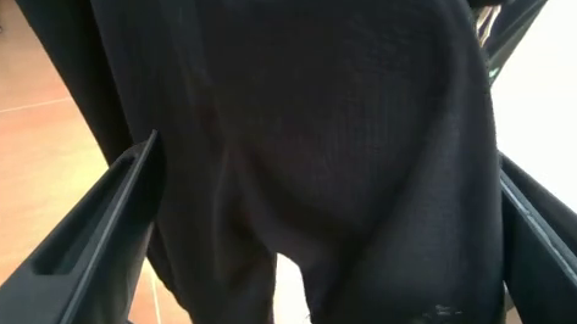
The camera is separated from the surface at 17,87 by 67 inches.
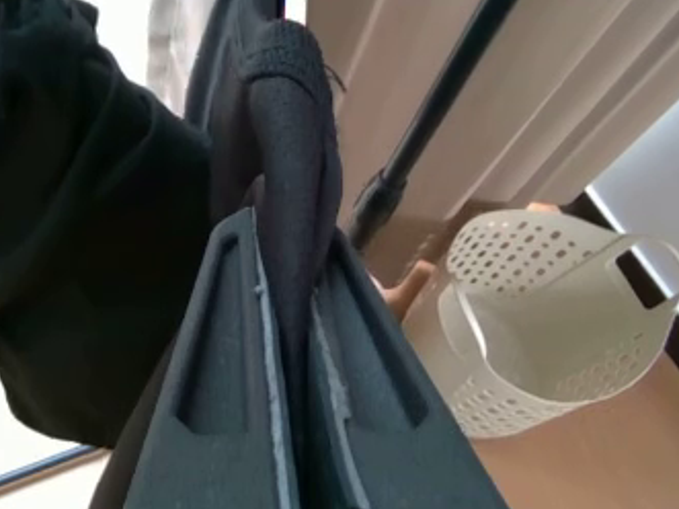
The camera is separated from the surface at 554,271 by 55 inches.
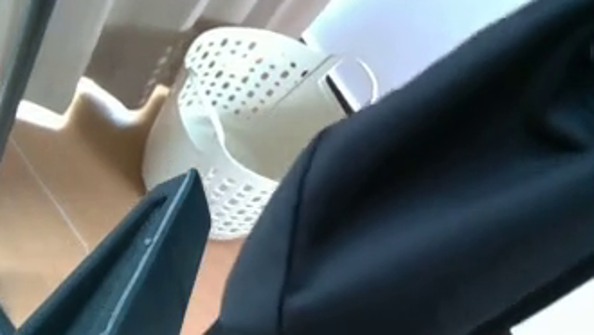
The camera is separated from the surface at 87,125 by 54 inches.
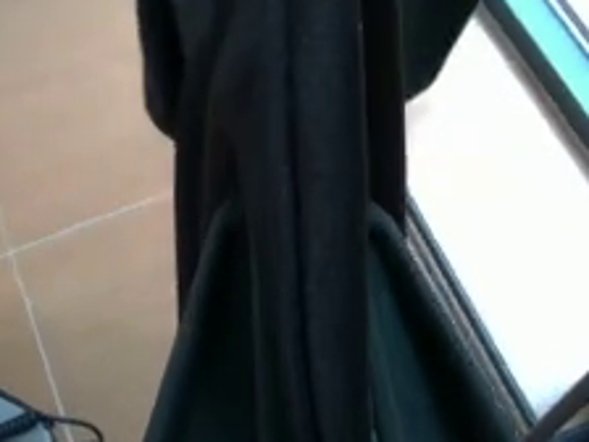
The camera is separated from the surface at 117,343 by 51 inches.
